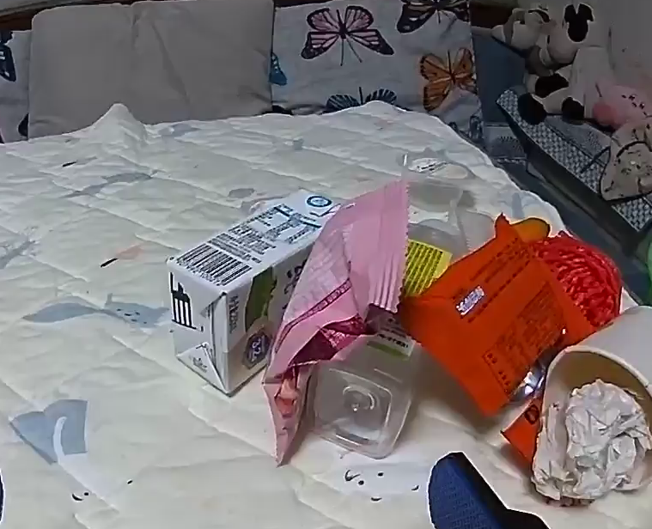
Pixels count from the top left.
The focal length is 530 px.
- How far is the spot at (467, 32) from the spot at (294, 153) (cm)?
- The distance is about 99.3 centimeters.
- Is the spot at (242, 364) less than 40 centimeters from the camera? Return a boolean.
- true
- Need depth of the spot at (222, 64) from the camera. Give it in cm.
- 114.2 centimeters, roughly.
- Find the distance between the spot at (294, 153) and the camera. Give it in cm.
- The depth is 54.4 centimeters.
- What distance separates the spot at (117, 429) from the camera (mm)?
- Maybe 232 millimeters.
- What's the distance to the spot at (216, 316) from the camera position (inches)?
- It's roughly 9.3 inches from the lens.
